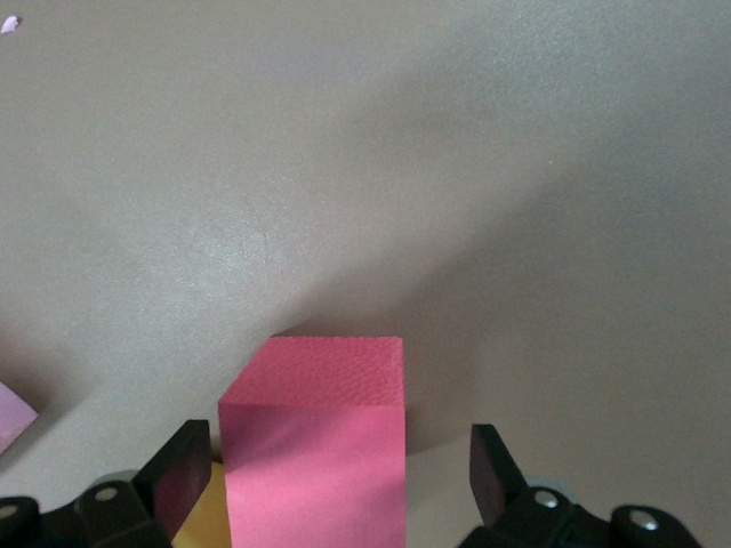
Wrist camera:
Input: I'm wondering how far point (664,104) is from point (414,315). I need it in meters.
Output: 0.130 m
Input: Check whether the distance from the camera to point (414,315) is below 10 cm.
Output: no
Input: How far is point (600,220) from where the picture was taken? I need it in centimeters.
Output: 18.2 cm
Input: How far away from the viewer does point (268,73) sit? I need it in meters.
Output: 0.175 m
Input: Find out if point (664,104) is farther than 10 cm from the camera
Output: yes
